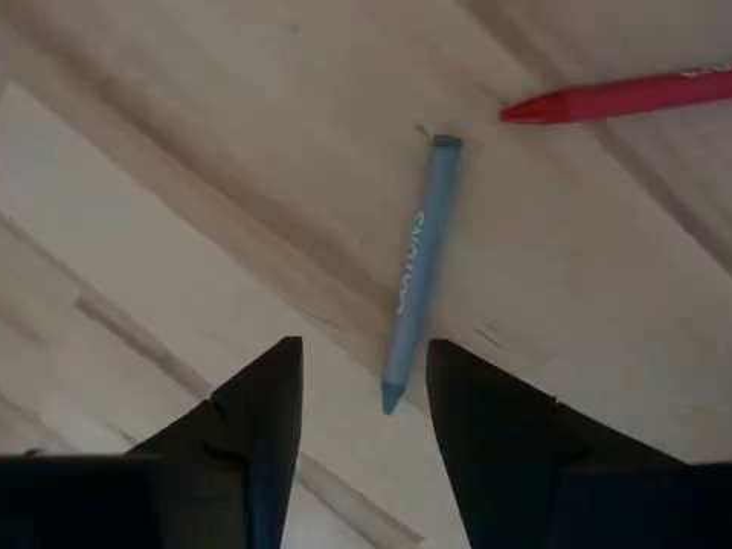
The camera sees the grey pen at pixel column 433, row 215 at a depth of 5.4 inches.
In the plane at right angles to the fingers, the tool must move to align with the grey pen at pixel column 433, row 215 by 0.7 inches right and 1.0 inches up.
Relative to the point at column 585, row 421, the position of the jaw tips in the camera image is higher.
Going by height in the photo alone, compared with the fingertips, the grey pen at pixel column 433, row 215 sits higher.
